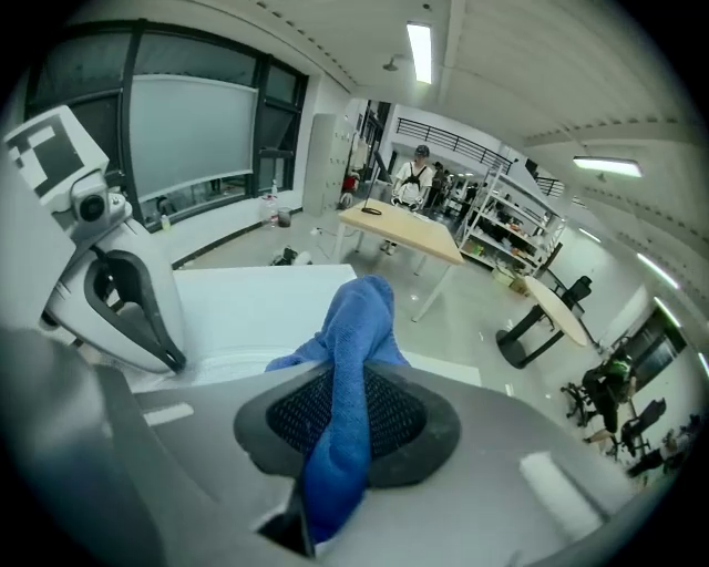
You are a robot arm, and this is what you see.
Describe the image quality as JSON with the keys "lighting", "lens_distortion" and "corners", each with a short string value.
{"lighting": "bright indoor ceiling lights", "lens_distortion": "strong fisheye", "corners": "dark"}
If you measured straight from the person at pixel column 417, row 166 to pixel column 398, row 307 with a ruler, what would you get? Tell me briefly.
Somewhere around 1.83 metres.
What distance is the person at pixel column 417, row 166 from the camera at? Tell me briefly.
1.88 metres or so.
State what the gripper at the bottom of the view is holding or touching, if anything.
The gripper is holding a blue cloth that looks like a towel.
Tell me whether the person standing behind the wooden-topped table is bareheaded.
No, that person is wearing a dark cap.
